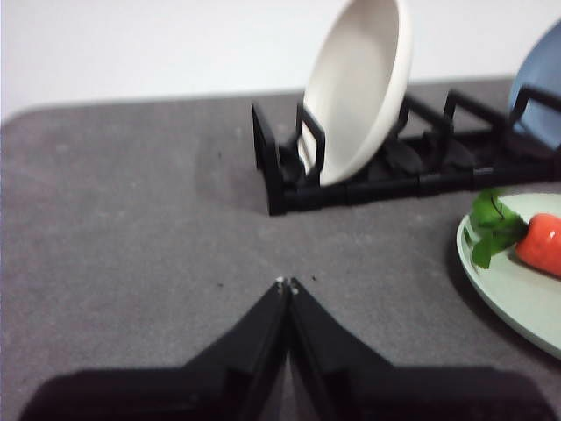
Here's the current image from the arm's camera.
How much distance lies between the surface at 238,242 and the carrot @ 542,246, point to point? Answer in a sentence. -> A string stretched from the surface at 238,242 to the carrot @ 542,246 would measure 23.5cm.
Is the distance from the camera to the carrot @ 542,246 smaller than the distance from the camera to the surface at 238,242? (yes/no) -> yes
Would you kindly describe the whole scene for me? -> A black rack stands towards the back, holding a white dish upright, with part of a blue dish at the right edge. In front of it on the right, a pale green plate holds an orange-red carrot with a green top. Dark gripper fingers reach in from the bottom of the view.
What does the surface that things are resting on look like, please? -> A dark grey, speckled flat surface
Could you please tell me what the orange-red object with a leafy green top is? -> A carrot, possibly a toy one
